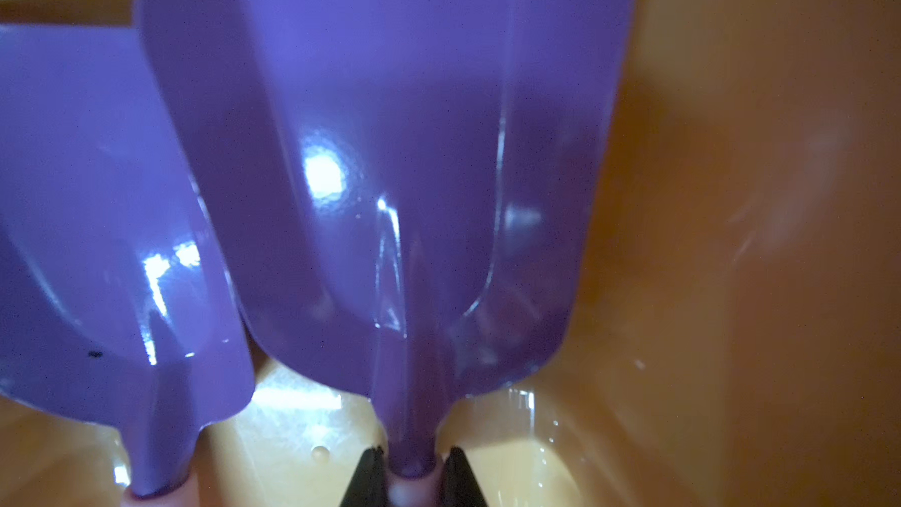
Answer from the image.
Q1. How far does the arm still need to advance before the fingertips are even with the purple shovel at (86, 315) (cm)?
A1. 1.0 centimeters

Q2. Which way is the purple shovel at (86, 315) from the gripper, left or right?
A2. left

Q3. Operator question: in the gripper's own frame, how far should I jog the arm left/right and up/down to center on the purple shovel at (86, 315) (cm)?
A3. 8.4 centimeters to the left; 4.1 centimeters up

